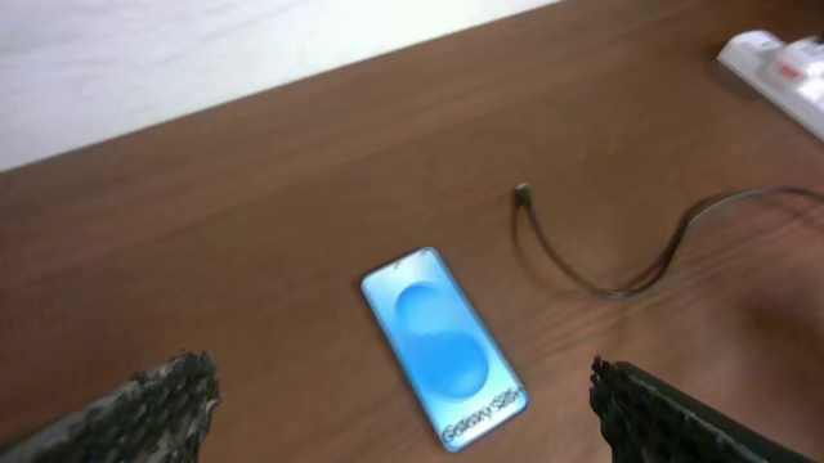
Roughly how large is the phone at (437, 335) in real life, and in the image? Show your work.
True size ≈ 15.6 cm
Opposite edges: (395, 262), (490, 428)
Apparent size = √((490 - 395)² + (428 - 262)²) = 191 px
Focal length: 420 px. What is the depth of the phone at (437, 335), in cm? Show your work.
Distance from the camera = focal length × true size / apparent size = 420 × 15.6 / 191 = 34.3 cm
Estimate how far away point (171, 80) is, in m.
0.445
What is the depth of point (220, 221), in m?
0.411
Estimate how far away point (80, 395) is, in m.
0.328
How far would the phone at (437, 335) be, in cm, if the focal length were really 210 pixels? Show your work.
Distance from the camera = focal length × true size / apparent size = 210 × 15.6 / 191 = 17.2 cm
